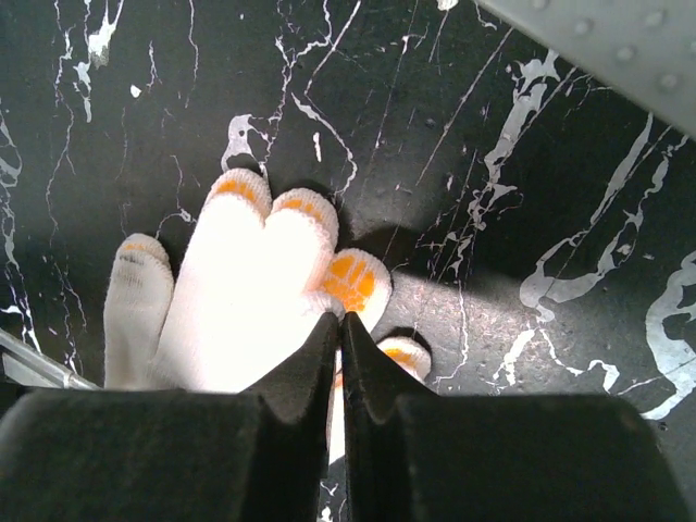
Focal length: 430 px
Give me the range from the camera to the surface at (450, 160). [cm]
14.7

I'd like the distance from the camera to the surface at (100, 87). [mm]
193

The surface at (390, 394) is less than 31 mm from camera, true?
no

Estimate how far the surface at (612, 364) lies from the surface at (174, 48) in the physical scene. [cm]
20.7

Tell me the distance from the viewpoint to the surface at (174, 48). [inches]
6.8

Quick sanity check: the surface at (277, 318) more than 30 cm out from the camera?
no

